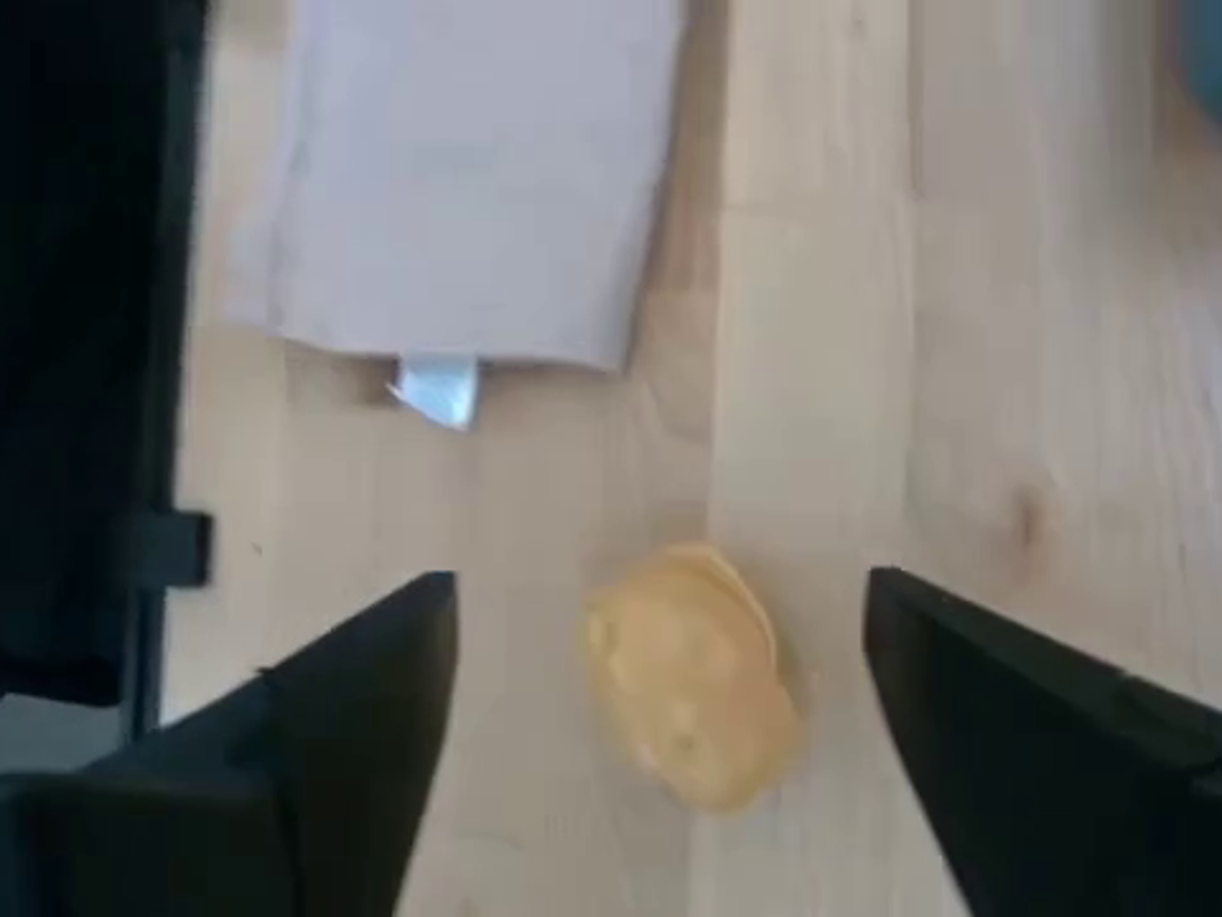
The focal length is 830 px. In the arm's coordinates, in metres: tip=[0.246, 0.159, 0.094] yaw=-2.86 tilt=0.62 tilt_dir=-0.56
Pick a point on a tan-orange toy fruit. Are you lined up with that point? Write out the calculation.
Tan-orange toy fruit: pixel (681, 627)
Where the gripper would land if lowered straight down: (800, 572)
Gap right in the picture ≈ -0.021 m
Gap up in the picture ≈ -0.012 m
Picture right, in the arm's axes = (cos(yaw), sin(yaw)) = (cos(-2.86), sin(-2.86)) = (-0.961, -0.278)
Picture up, in the arm's axes = (-sin(yaw), cos(yaw)) = (0.278, -0.961)
Move = gap right × picture right + gap up × picture up = -0.021 × (-0.961, -0.278) + (-0.012) × (0.278, -0.961) = (0.017, 0.017) m
Target = tip + move = (0.246, 0.159) + (0.017, 0.017) = (0.263, 0.176) m
Distance to move = √(0.017² + 0.017²) = 0.024 m
Lined up (within 0.02 m)? 0.024 ≥ 0.02, so no
